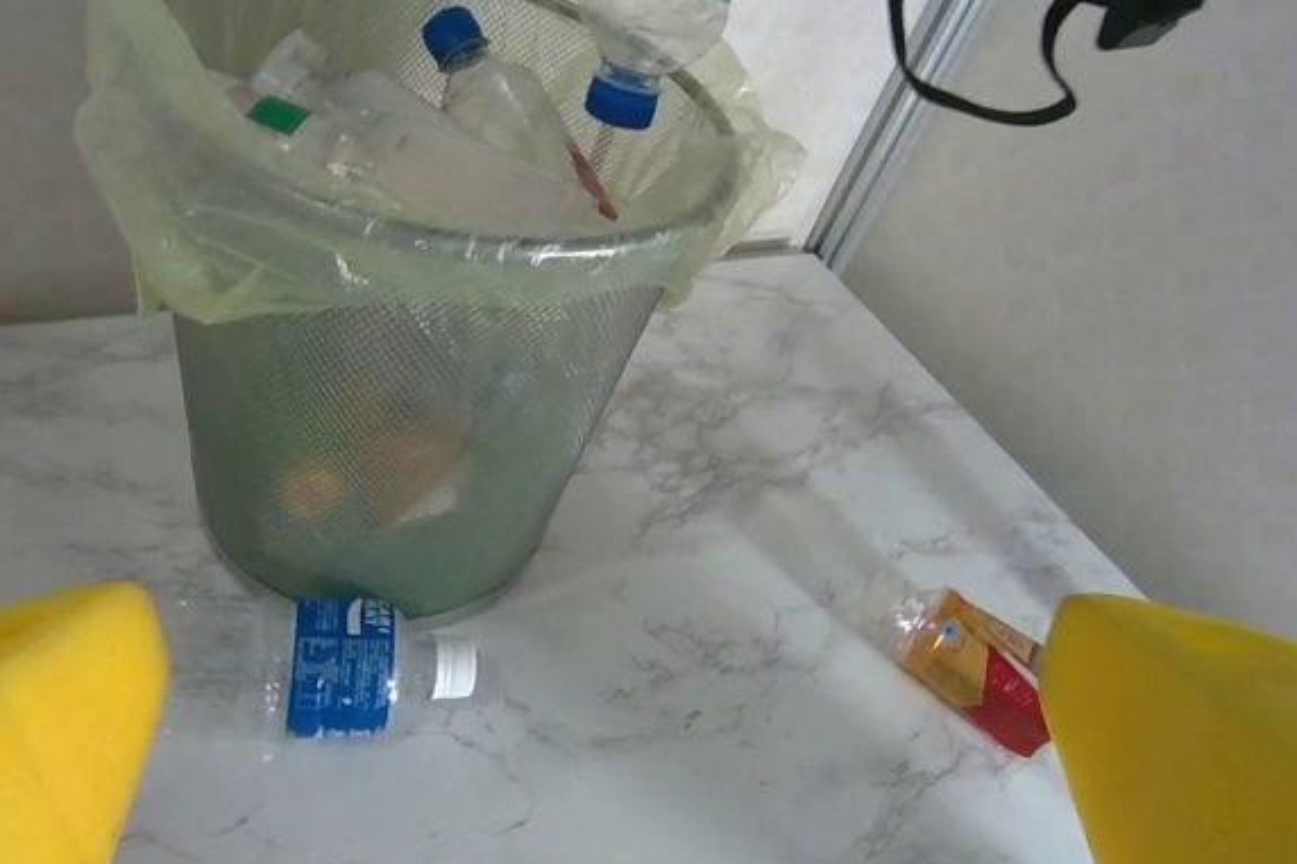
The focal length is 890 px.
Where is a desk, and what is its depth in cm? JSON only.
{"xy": [733, 568], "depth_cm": 59.4}
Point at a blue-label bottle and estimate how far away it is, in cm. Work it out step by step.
Position in the image: (348, 663)
Edges: (317, 598), (321, 736)
Apparent size = √((321 − 317)² + (736 − 598)²) = 138 px
True size ≈ 6.3 cm
Distance = focal length × true size / apparent size = 890 × 6.3 / 138 = 40.6 cm
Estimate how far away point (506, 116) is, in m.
0.49
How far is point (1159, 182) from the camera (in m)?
0.70
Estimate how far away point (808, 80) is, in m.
0.81
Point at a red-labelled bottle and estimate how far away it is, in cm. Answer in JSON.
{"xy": [967, 640], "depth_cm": 53.3}
